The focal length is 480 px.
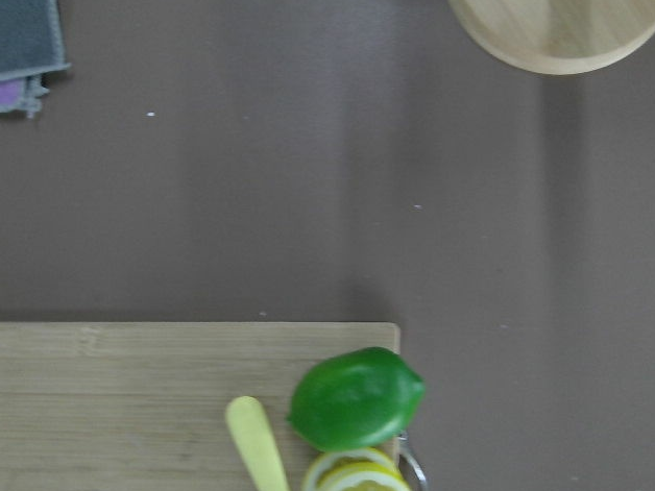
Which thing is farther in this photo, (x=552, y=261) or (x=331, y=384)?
(x=552, y=261)

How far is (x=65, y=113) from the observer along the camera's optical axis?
31.6 centimetres

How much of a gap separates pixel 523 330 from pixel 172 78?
0.905 feet

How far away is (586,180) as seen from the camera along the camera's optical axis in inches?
11.92

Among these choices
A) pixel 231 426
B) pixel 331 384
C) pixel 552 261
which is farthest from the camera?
pixel 552 261

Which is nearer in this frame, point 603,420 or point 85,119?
point 603,420

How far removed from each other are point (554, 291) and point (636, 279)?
51 millimetres

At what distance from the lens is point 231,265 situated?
0.309 meters

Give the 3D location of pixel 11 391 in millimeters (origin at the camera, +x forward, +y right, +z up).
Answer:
(294, -193, -89)

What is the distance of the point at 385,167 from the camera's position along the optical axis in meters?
0.308

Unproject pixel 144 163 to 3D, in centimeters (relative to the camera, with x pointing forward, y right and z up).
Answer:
(31.3, -11.9, 5.4)

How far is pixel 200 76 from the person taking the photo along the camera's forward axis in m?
0.315

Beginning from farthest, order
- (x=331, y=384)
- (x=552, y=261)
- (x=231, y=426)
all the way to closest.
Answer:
1. (x=552, y=261)
2. (x=231, y=426)
3. (x=331, y=384)

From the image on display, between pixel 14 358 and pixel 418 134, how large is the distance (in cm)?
28.7

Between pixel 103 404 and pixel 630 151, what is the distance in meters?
0.361

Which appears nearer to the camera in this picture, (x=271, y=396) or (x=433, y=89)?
(x=271, y=396)

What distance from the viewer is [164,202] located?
31.2 cm

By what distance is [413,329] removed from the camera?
0.989ft

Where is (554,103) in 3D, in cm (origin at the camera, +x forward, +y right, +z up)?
(30.6, 14.4, 9.0)

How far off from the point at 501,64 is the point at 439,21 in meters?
0.048

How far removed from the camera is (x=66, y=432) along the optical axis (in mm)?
291

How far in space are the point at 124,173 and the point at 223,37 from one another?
11.0 centimetres

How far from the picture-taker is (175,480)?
0.943 feet
